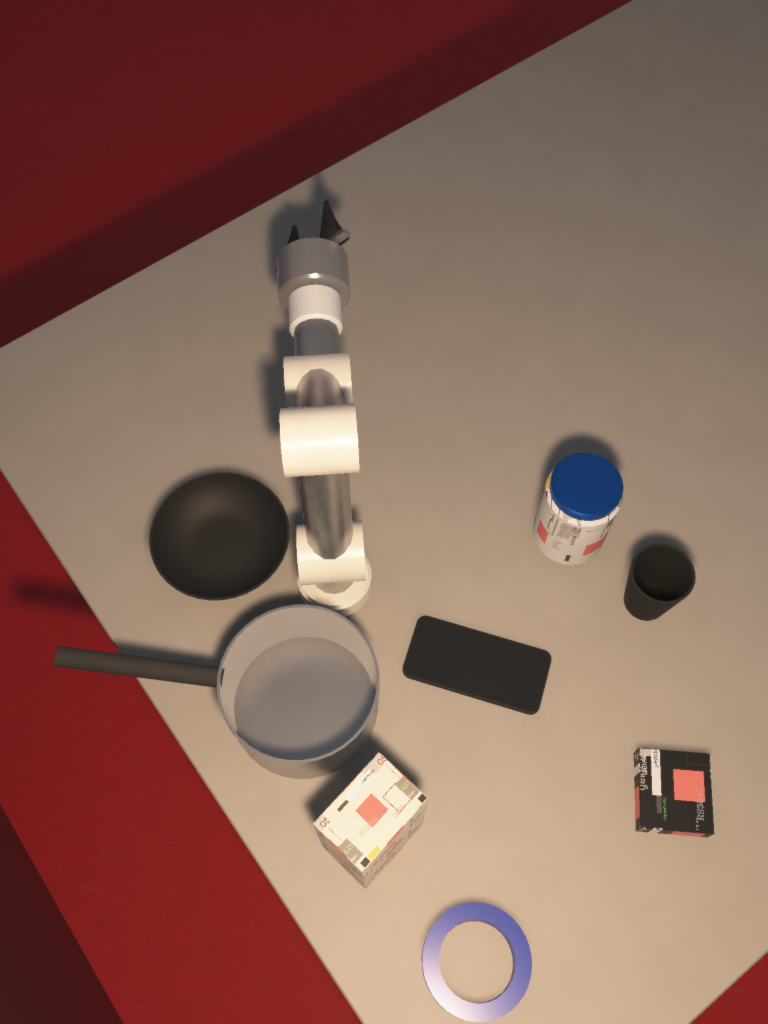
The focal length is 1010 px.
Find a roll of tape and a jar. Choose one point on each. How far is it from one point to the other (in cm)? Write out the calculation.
Roll of tape: at (518, 957), depth ≈ 99.8 cm
Jar: at (577, 508), depth ≈ 109.1 cm
Gap in the image plane ≈ 45.3 cm
Depth gap = 109.1 - 99.8 = 9.3 cm
Distance = √(gap in the image plane² + depth gap²) = √(45.3² + 9.3²) = 46.2 cm
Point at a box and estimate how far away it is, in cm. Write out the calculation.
Pixel: (673, 792)
Edge pixels: (674, 751), (674, 834)
Span in the image = 834 - 751 = 83 px
Physical span ≈ 8.6 cm
Depth = focal length · physical span / span in the image = 1010 · 8.6 / 83 = 104.7 cm
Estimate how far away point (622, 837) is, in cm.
107.1
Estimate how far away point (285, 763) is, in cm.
101.7
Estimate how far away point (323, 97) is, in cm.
259.1
